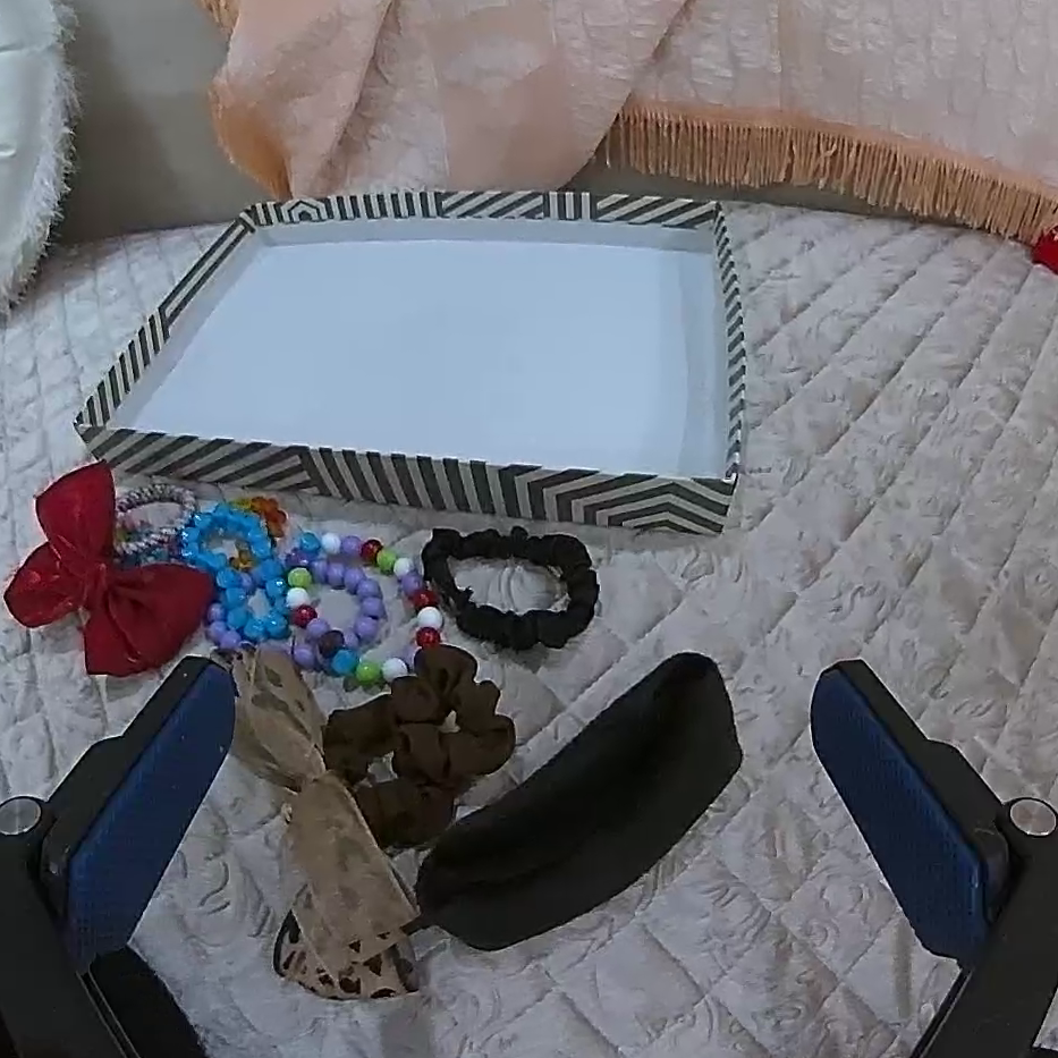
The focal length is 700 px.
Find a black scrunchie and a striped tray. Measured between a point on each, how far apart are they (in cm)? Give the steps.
Black scrunchie: at (565, 557), depth ≈ 26.7 cm
Striped tray: at (451, 485), depth ≈ 28.7 cm
Offset in the image plane ≈ 5.2 cm
Depth offset = 28.7 - 26.7 = 2.0 cm
Straight-line distance = √(offset in the image plane² + depth offset²) = √(5.2² + 2.0²) = 5.6 cm
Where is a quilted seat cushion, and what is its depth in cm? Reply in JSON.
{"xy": [974, 501], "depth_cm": 27.7}
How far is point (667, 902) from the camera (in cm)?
18.8
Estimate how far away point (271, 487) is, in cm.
31.5
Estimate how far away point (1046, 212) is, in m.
0.421
